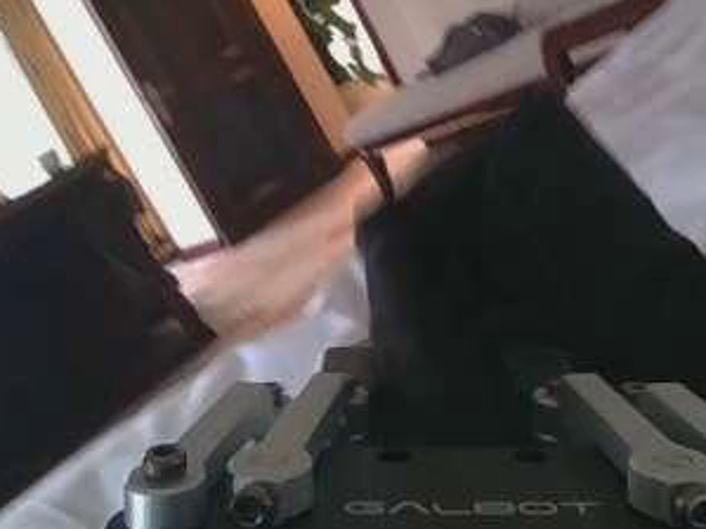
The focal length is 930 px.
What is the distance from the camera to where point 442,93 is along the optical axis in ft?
12.211

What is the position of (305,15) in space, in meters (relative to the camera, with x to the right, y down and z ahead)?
(-0.308, -1.631, 5.943)

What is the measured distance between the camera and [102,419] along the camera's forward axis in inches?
130.71

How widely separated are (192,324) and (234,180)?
66.19 inches

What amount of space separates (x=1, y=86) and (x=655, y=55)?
4.577m

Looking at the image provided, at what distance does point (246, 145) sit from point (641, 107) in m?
4.570

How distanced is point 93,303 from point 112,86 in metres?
1.928

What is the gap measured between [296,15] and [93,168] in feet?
8.213

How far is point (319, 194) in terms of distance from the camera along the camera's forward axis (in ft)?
16.882

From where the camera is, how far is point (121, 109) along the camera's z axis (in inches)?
196.04

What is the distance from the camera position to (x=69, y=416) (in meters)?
3.251

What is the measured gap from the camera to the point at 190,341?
355.7cm

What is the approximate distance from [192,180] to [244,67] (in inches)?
30.41

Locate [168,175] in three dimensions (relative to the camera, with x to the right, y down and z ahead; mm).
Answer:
(-991, -485, 5033)

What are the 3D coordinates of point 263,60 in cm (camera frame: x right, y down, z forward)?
(-51.0, -116.8, 522.0)

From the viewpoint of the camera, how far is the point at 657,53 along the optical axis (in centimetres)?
89.9

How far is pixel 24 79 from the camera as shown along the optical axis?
4.948 m

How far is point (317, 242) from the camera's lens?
160.83 inches
